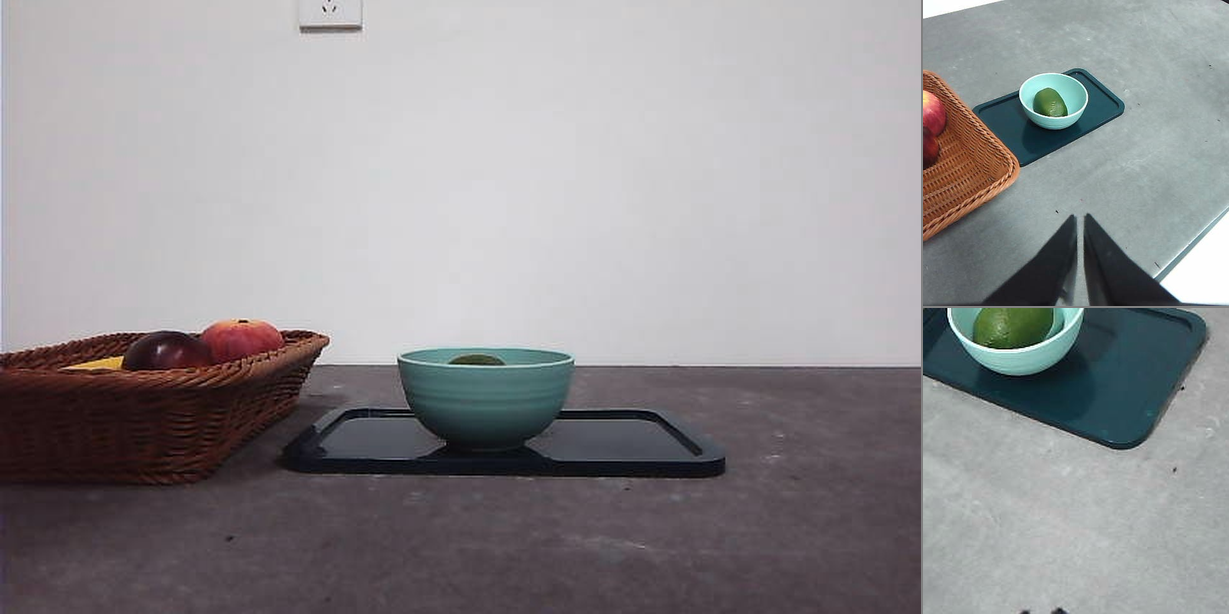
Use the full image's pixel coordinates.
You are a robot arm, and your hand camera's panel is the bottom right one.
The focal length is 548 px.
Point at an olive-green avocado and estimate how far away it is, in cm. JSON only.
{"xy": [1014, 317], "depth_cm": 46.3}
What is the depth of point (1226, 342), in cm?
50.4
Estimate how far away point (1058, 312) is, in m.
0.500
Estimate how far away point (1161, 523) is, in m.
0.418
